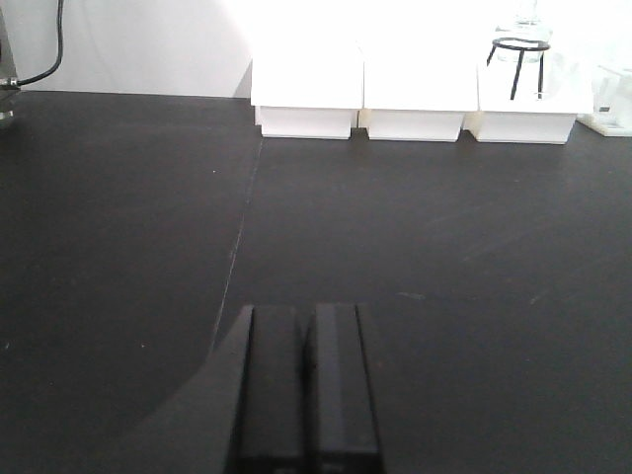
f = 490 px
what is distance of the spot at pixel (165, 41) to the camera
Answer:
about 83.4 cm
depth of the spot at pixel (316, 147)
Answer:
about 67.1 cm
What's the depth of the spot at pixel (273, 228) in this frame?
Answer:
about 47.4 cm
What is the distance between the camera and the spot at pixel (51, 236)?
Answer:
about 44.9 cm
5 cm: is the spot at pixel (207, 428) farther than that from the camera? Yes or no?
Answer:
yes
What's the distance to the spot at pixel (527, 196) from the camera position?
Answer:
about 55.3 cm
